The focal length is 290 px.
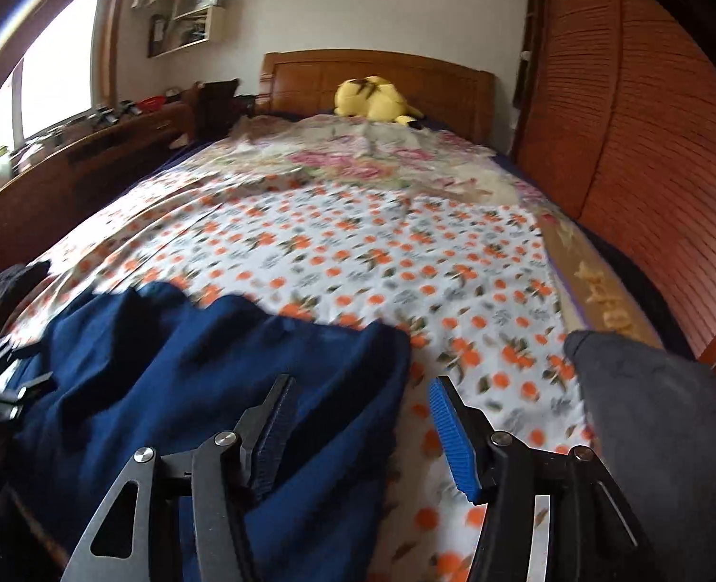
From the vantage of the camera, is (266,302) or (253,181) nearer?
(266,302)

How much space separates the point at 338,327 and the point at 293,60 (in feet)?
6.034

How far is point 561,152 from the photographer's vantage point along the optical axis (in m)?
0.905

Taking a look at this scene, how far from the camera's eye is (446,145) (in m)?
1.308

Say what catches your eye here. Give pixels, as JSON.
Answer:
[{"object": "dark grey garment", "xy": [651, 411]}, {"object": "desk", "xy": [80, 154]}]

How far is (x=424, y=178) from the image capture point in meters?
0.857

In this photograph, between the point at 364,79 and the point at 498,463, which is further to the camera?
the point at 364,79

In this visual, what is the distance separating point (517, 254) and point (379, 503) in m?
0.512

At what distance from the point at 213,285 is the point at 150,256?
0.614 feet

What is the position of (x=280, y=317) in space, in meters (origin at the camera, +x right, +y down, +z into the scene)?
(-0.093, 0.031, 0.348)

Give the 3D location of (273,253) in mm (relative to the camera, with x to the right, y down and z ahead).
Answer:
(-139, -62, 473)

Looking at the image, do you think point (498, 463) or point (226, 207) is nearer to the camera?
point (498, 463)

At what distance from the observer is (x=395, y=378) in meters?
0.281

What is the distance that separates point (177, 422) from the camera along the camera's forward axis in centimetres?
21.4

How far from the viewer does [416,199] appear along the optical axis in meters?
0.703

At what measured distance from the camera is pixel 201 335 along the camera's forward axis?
290mm

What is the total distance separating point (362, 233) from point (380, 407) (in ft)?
1.165

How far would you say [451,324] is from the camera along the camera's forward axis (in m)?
0.372
